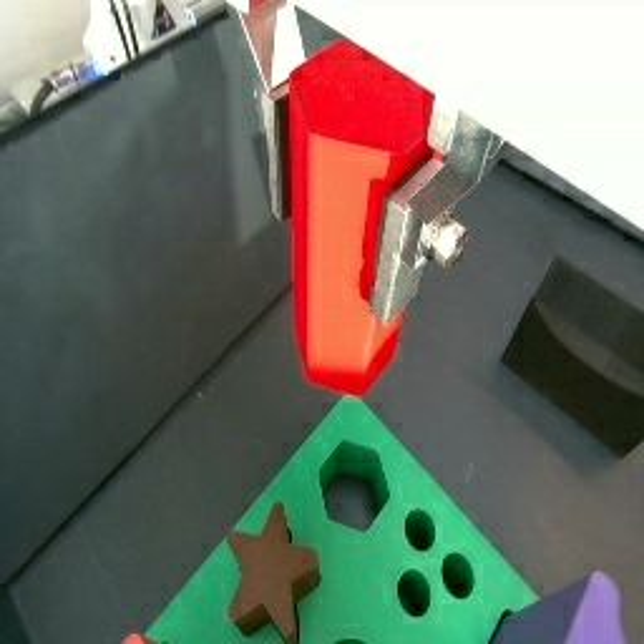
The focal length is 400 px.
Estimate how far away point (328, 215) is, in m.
0.122
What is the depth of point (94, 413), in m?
0.336
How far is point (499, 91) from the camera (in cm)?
7.0
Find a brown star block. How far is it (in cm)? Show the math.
Position in the image: (275, 574)
Endpoints: (243, 574), (319, 572)
Apparent size = √((319 − 243)² + (574 − 572)²) = 76 px
Real size ≈ 4.5 cm
Depth = focal length × real size / apparent size = 400 × 4.5 / 76 = 23.7 cm
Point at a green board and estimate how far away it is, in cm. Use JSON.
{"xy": [421, 572], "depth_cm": 26.5}
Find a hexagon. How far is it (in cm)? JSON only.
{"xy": [353, 479], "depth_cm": 33.9}
